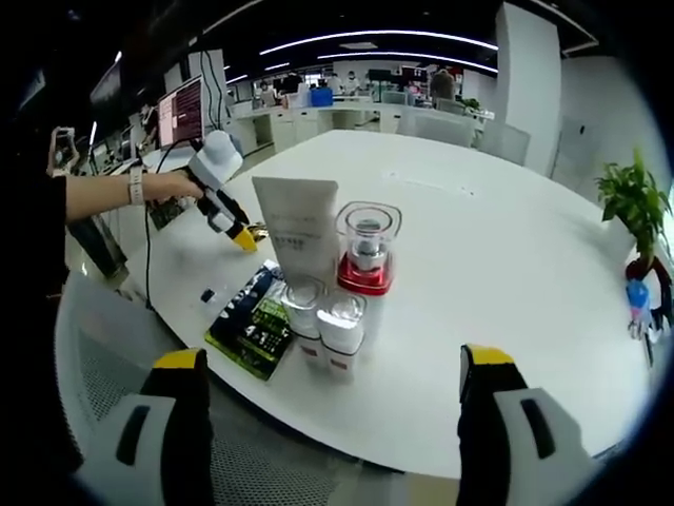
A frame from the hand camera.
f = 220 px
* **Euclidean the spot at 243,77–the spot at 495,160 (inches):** 228.4
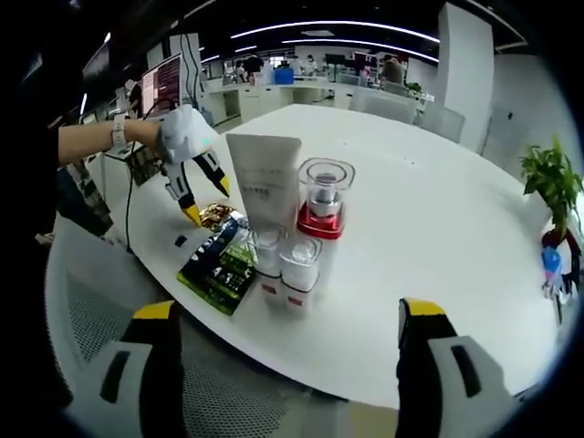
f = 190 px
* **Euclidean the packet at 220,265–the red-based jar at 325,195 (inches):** 7.8
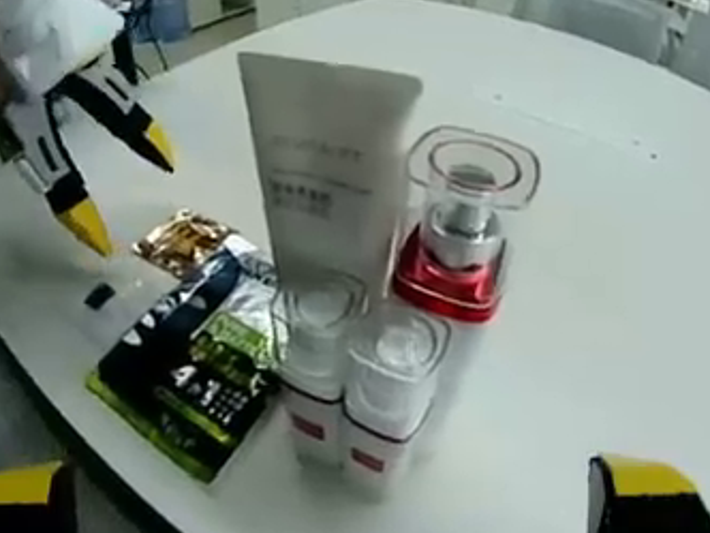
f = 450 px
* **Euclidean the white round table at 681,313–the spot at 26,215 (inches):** 24.0
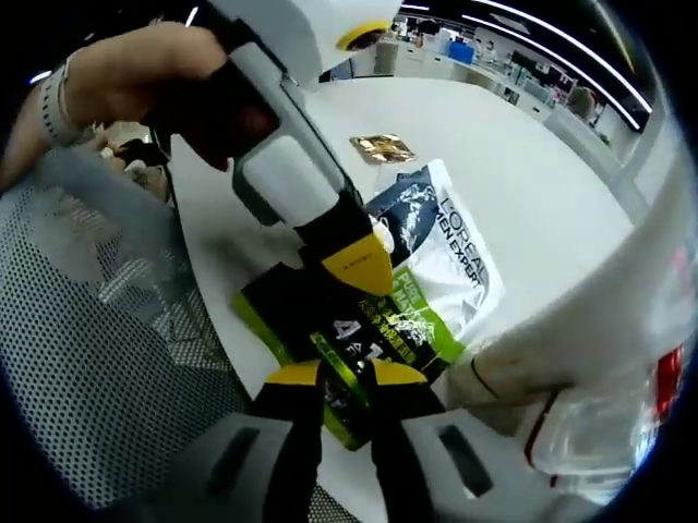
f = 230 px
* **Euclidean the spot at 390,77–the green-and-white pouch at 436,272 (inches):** 24.0
